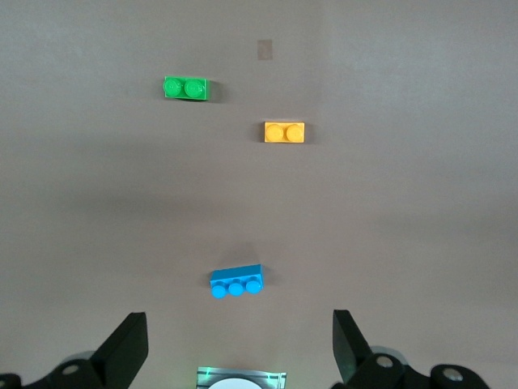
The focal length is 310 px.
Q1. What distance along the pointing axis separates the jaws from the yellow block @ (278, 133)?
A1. Roughly 33.9 cm.

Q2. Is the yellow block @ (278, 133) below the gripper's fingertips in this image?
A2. No.

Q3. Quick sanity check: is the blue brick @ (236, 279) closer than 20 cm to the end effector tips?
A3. No.

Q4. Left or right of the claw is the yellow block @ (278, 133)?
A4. Right.

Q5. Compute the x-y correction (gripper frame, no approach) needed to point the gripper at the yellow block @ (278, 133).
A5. Right 3.5 cm, then up 13.4 cm.

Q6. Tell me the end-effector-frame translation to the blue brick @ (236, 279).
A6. Left 3.6 cm, then down 12.4 cm, then forward 40.4 cm.

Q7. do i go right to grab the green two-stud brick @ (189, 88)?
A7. No.

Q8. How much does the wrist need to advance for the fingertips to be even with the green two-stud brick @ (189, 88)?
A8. Roughly 31.7 cm.

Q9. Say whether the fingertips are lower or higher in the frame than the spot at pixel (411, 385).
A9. Higher.

